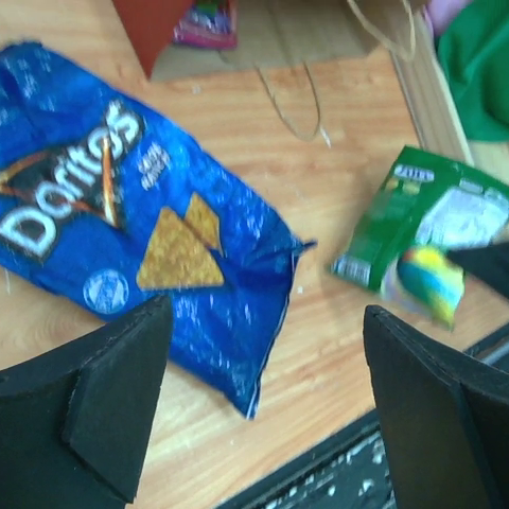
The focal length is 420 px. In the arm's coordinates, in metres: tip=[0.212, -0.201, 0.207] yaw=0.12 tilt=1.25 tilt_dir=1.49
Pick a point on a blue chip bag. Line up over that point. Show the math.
Blue chip bag: at (72, 185)
Spot straight below the gripper: (134, 353)
Offset right in the image: about -0.064 m
Offset up in the image: about 0.112 m
Image right, in the arm's axes = (cos(yaw), sin(yaw)) = (cos(0.12), sin(0.12)) = (0.993, 0.120)
Image up, in the arm's axes = (-sin(yaw), cos(yaw)) = (-0.120, 0.993)
Move = offset right * image right + offset up * image up = -0.064 * (0.993, 0.120) + 0.112 * (-0.120, 0.993) = (-0.077, 0.104) m
New position = tip + move = (0.212, -0.201) + (-0.077, 0.104) = (0.135, -0.097) m
Distance to move = sqrt((-0.077)^2 + 0.104^2) = 0.129 m
Lined up to begin with (within 0.02 m)? 0.129 >= 0.02, so no
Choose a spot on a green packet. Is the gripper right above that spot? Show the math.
Green packet: at (435, 204)
Spot straight below the gripper: (134, 353)
Offset right in the image: about 0.225 m
Offset up in the image: about 0.139 m
Image right, in the arm's axes = (cos(yaw), sin(yaw)) = (cos(0.12), sin(0.12)) = (0.993, 0.120)
Image up, in the arm's axes = (-sin(yaw), cos(yaw)) = (-0.120, 0.993)
Move = offset right * image right + offset up * image up = 0.225 * (0.993, 0.120) + 0.139 * (-0.120, 0.993) = (0.207, 0.165) m
New position = tip + move = (0.212, -0.201) + (0.207, 0.165) = (0.419, -0.036) m
Distance to move = sqrt(0.207^2 + 0.165^2) = 0.265 m
Lined up (within 0.02 m)? 0.265 >= 0.02, so no
